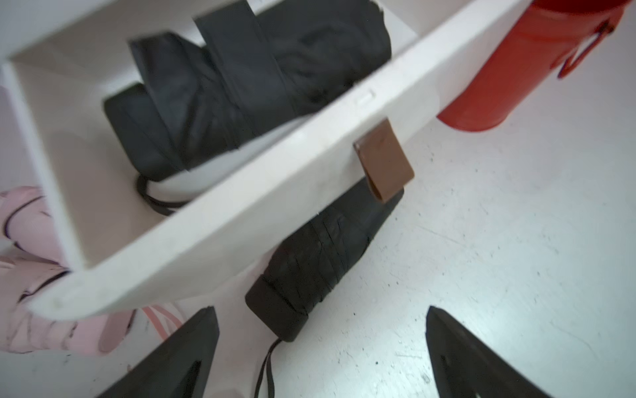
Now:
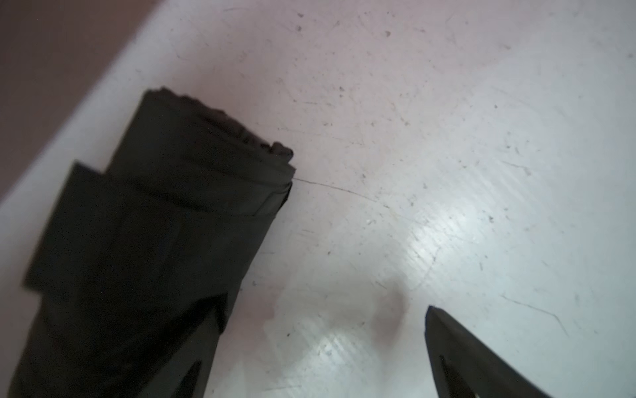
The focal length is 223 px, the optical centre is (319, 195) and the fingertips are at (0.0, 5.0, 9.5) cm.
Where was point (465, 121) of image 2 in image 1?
[519, 218]
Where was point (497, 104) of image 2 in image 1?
[535, 213]
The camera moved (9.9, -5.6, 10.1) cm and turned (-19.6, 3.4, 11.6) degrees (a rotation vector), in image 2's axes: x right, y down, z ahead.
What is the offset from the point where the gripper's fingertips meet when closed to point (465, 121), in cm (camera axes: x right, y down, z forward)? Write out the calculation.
Same point in image 1: (519, 218)
Lens distortion: small
Corrected for the turn = (519, 218) rotated by (19.6, -3.4, -11.6) degrees = (499, 102)
Disparity in x = 499 − 465 = 34 px
Pixels from centre = 499 − 319 = 180 px
Depth = (focal length × move right − pixels from centre × move ahead) / disparity = (223 × 9.9 − 180 × 10.1) / 34 = (2207.7 − 1818) / 34 = 389.7 / 34 = 11.5 cm
Right of the camera ≈ 7.6 cm
Down from the camera ≈ -3.6 cm
From the fingertips = (right, down, depth) − fingertips = (7.6, -3.6, 11.5) − (0.0, 5.0, 9.5) = (7.6, -8.6, 2.0) cm
Between the fingers? no
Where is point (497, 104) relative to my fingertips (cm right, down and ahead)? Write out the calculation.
Same point in image 1: (535, 213)
Lens distortion: small, but non-square pixels can throw off triangulation
Estimated depth ≈ 10.9 cm
Right of the camera ≈ 8.7 cm
Down from the camera ≈ -4.2 cm
From the fingertips = (right, down, depth) − fingertips = (8.7, -4.2, 10.9) − (0.0, 5.0, 9.5) = (8.7, -9.2, 1.4) cm
Between the fingers? no
